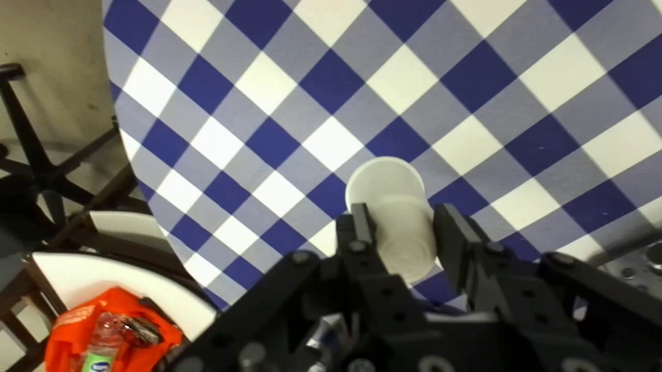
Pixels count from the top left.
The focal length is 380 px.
Locate a bottle with one point. It may not be in the frame, in which case answer 'NOT_FOUND'.

(389, 181)

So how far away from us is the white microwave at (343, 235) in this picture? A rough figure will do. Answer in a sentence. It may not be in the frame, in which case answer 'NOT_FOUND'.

NOT_FOUND

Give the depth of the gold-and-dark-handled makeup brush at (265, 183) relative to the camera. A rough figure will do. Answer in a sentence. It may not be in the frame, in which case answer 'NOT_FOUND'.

NOT_FOUND

